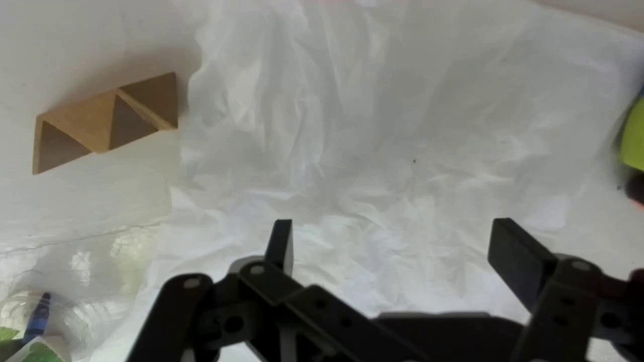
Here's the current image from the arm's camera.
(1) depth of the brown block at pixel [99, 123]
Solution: About 14.6cm.
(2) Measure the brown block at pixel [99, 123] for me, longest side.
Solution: Looks like 6.1cm.
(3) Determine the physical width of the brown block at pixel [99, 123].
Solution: I'd estimate 2.1cm.
